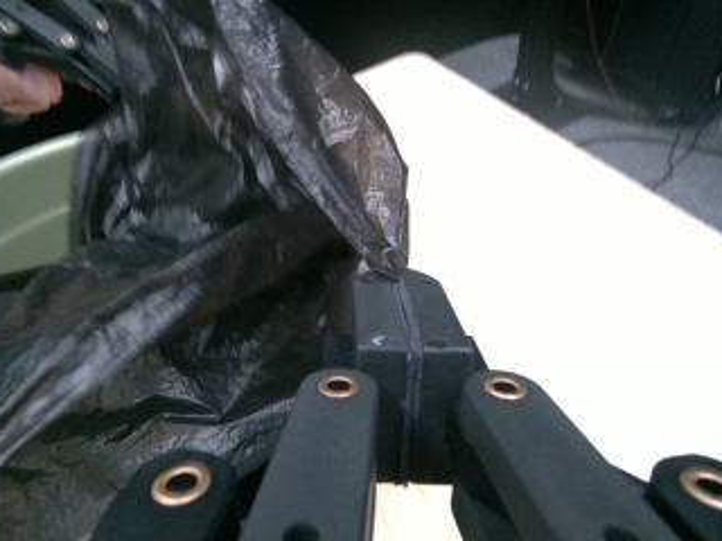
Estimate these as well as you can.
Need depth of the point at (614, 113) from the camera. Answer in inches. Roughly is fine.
61 in.

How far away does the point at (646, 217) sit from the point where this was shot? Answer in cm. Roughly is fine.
42 cm.

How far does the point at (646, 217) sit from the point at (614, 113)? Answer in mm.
1343 mm.

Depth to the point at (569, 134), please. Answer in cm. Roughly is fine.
152 cm.

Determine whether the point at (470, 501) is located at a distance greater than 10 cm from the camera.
No.

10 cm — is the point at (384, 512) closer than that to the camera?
No.

